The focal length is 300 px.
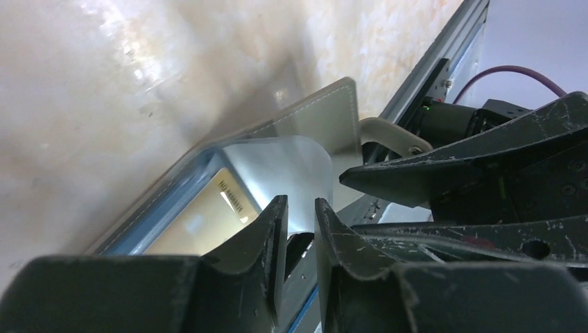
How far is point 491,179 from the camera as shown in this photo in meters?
0.163

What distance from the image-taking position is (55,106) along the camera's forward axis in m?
0.093

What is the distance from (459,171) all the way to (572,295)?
14.0cm

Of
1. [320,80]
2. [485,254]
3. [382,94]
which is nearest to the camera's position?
[485,254]

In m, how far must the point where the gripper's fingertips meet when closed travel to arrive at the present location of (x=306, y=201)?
0.046

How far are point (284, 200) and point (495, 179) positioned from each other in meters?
0.117

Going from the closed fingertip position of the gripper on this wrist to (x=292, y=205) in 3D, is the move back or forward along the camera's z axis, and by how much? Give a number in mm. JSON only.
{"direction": "forward", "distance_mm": 45}

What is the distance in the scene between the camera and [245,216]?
17.6cm

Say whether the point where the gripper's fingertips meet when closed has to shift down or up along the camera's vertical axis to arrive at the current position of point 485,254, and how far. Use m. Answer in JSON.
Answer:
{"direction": "down", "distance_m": 0.019}

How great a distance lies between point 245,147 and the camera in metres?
0.154

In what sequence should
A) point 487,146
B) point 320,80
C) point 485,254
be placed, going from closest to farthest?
point 485,254 < point 487,146 < point 320,80

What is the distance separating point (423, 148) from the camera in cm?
18.2

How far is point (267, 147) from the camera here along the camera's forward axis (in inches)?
6.22

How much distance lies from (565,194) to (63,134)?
208 mm

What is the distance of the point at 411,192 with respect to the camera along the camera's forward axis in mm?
178

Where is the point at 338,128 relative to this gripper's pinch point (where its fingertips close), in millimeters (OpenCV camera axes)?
(22, -40, 16)

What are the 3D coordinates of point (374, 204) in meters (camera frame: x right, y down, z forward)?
(0.087, 0.043, 0.345)

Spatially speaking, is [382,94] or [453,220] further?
[382,94]

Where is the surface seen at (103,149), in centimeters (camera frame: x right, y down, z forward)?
(-7.1, -0.6, 10.8)

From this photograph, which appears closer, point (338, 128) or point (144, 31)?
point (144, 31)

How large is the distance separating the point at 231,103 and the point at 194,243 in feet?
0.241

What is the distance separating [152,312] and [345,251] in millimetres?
57

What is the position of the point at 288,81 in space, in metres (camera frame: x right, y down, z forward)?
(-0.006, -0.050, 0.175)

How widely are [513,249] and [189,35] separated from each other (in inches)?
6.30

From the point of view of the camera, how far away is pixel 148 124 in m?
0.118

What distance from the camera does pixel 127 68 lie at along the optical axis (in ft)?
0.348

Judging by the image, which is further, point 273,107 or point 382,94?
point 382,94
